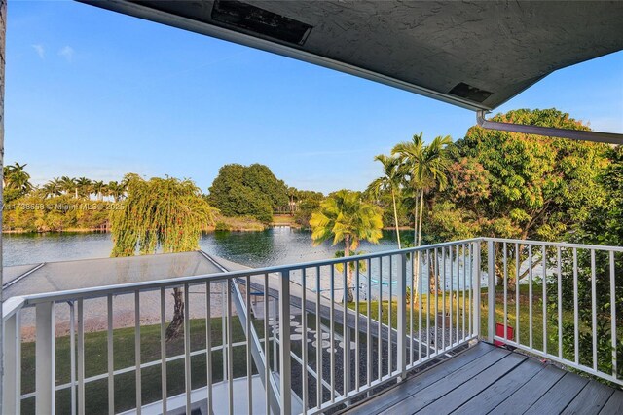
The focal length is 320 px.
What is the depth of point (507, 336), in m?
2.770
